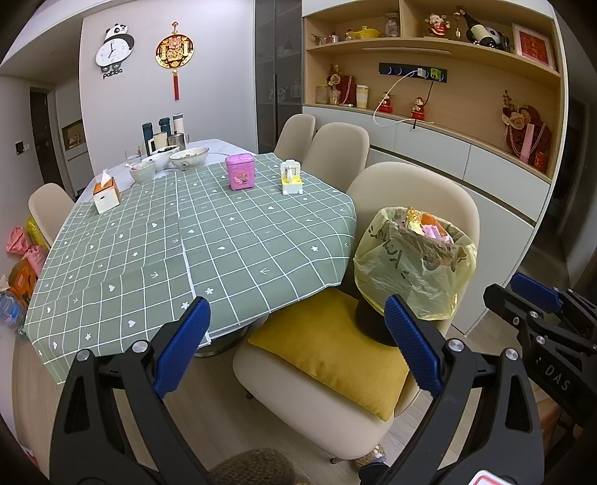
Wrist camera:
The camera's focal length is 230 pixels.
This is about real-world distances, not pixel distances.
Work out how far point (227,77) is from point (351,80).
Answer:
50.0 inches
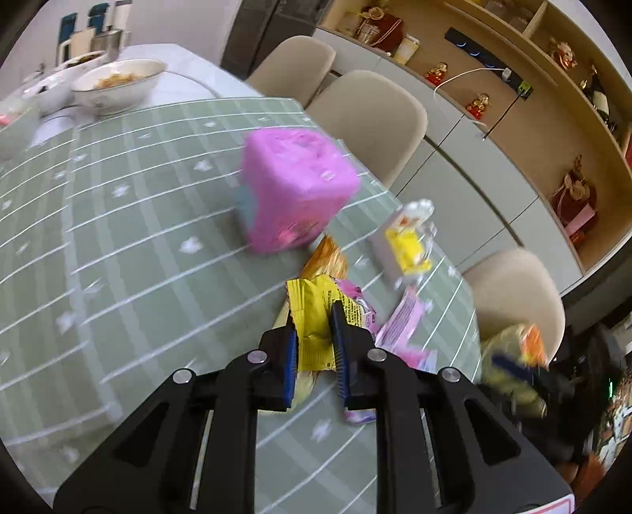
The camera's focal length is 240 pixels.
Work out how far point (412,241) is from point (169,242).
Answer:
10.3 inches
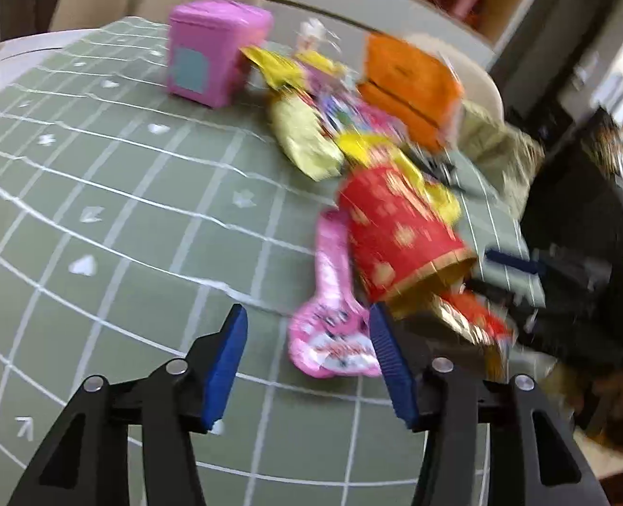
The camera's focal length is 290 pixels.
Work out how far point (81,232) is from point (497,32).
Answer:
55.1 inches
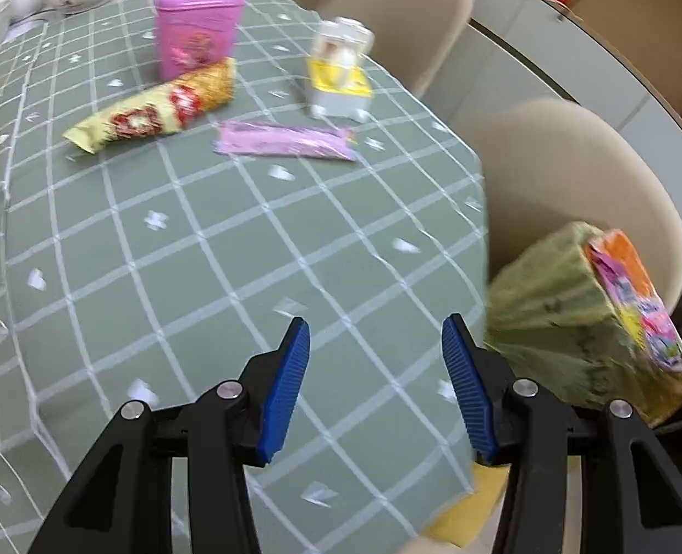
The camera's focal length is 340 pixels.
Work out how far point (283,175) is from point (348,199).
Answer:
2.1 inches
